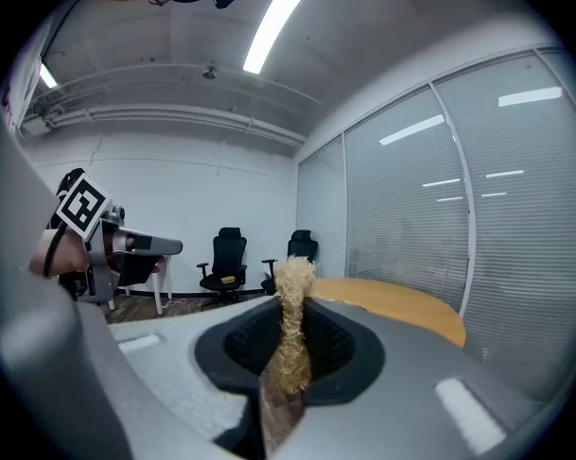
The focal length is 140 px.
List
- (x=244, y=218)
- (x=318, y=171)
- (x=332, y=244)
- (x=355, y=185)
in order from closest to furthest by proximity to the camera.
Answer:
(x=355, y=185) < (x=332, y=244) < (x=318, y=171) < (x=244, y=218)

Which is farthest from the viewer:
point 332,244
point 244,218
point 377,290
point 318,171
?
point 244,218

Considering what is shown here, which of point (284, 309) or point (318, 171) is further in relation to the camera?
point (318, 171)

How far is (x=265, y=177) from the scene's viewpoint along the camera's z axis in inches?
97.86

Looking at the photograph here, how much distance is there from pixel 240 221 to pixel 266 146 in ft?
4.985

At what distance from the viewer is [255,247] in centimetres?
239.4

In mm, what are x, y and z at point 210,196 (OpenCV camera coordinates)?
(-1258, -529, 2135)

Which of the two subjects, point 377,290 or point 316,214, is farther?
point 316,214

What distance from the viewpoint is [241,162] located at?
7.639 ft

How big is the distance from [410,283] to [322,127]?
233.0 centimetres

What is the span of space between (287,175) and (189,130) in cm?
199.3

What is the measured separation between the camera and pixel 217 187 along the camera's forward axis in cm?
217.5

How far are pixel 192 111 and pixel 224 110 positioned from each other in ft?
2.166

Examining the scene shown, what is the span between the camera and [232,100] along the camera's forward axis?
199.9cm

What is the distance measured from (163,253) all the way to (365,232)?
145.7 centimetres

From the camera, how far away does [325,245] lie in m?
1.814

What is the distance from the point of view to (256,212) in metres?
2.409

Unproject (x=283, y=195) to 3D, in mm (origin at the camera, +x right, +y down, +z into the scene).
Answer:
(-89, -628, 2590)

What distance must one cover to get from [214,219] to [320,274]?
181.9 centimetres

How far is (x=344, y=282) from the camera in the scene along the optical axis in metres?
1.040

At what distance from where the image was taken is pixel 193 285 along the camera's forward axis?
2004mm

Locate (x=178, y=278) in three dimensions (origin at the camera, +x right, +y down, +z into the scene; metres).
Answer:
(-1.740, 0.769, 1.911)

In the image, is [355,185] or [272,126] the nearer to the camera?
[355,185]
